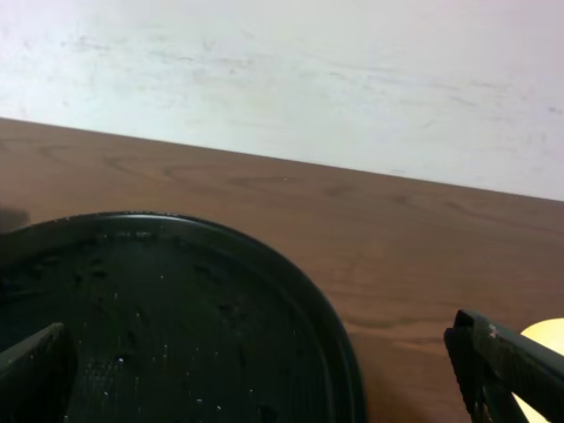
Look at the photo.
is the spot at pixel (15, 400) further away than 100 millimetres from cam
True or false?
false
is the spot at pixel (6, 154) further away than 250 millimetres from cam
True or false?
true
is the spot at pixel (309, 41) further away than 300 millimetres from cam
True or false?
true
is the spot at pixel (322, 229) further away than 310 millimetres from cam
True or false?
true
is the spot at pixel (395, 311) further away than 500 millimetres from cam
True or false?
false
